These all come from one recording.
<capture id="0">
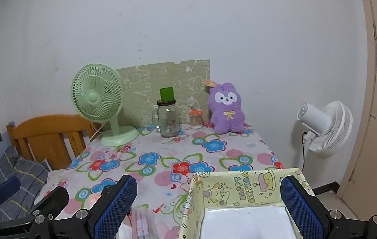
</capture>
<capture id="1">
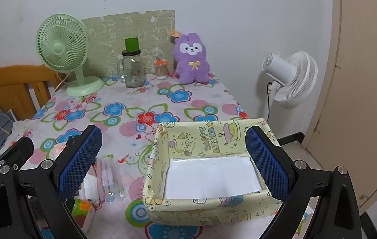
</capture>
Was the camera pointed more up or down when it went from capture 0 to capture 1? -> down
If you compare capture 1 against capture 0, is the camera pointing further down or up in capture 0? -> up
